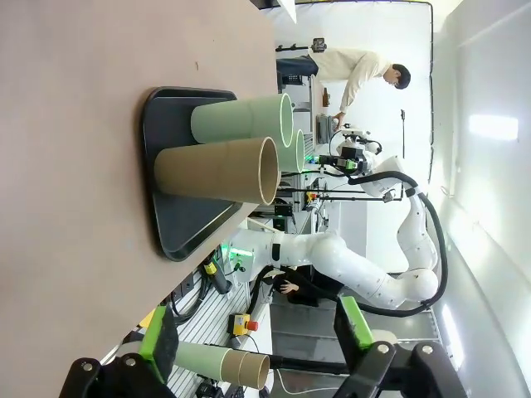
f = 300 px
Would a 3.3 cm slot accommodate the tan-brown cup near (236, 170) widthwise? No
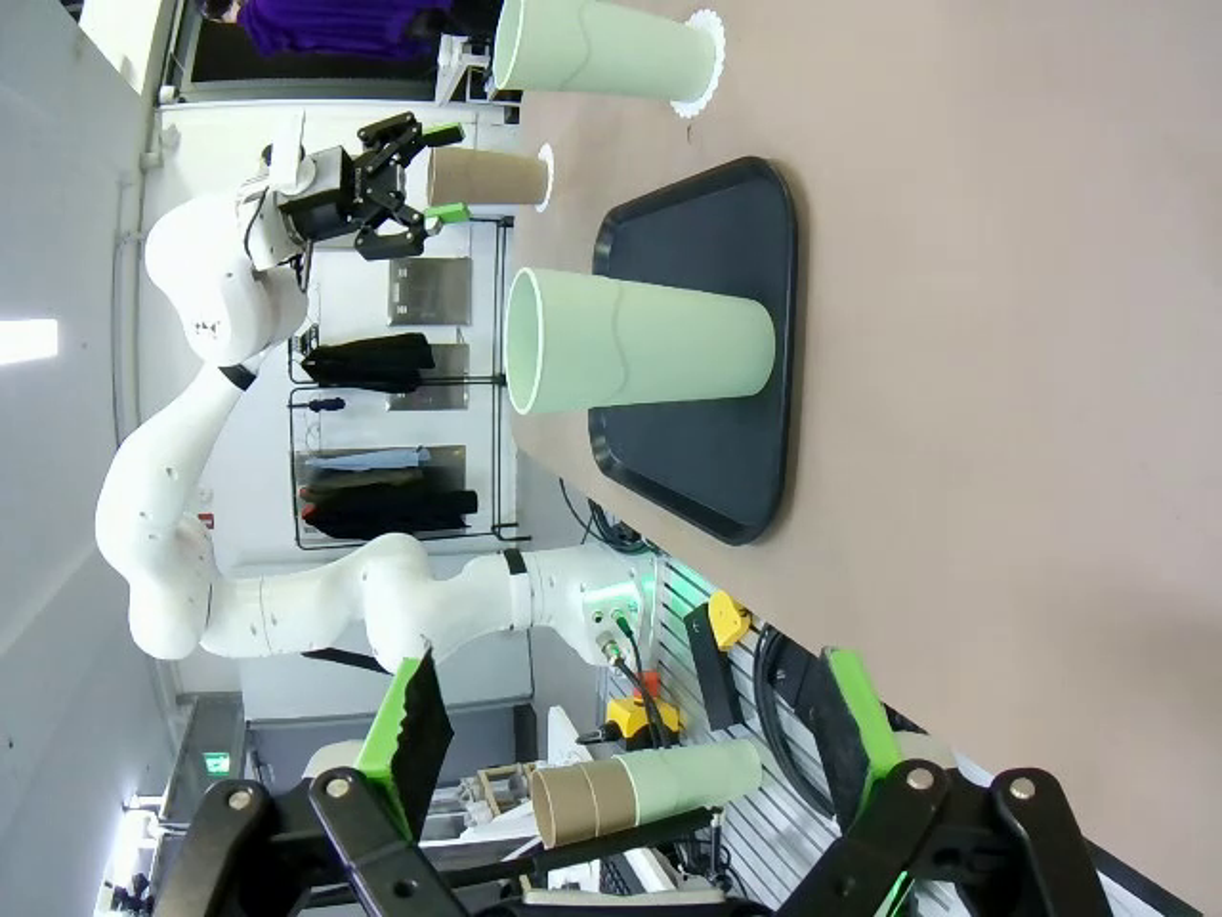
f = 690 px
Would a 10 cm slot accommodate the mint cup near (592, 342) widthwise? Yes
